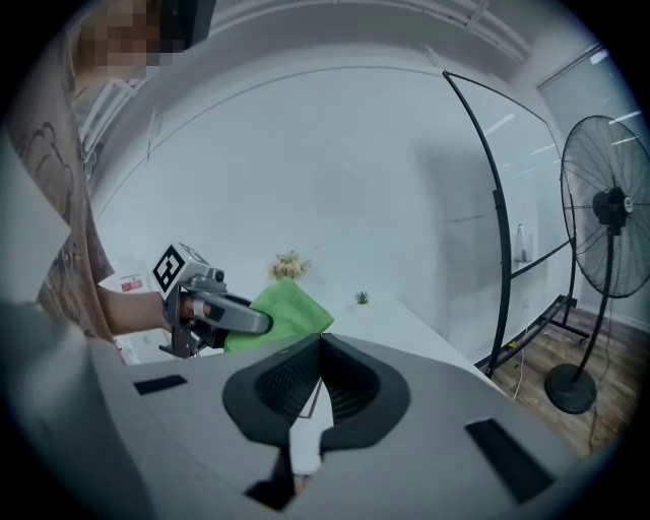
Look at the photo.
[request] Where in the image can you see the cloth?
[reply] (x=288, y=309)
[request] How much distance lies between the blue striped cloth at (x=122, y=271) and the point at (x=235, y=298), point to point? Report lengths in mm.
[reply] I'd need a view that shows the blue striped cloth, and this one doesn't.
